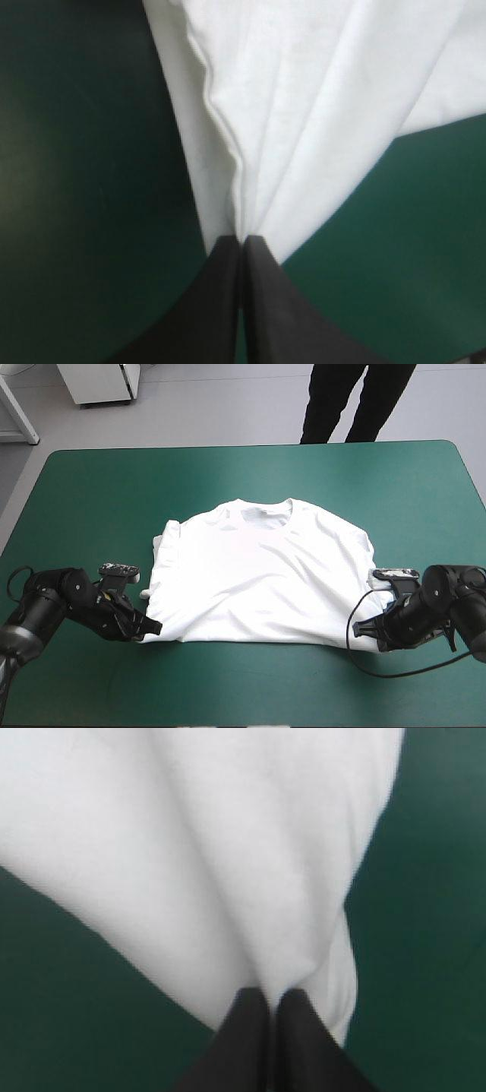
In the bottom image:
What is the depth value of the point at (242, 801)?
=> From where the picture was taken, the point at (242, 801) is about 130 millimeters away.
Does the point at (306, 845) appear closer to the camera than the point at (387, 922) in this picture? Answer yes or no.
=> yes
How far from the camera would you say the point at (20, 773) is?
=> Looking through the camera, the point at (20, 773) is about 145 millimeters away.
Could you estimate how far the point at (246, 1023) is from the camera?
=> The point at (246, 1023) has a depth from the camera of 100 millimeters.
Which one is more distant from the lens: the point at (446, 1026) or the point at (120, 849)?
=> Between the point at (446, 1026) and the point at (120, 849), the more distant from the lens is the point at (446, 1026).
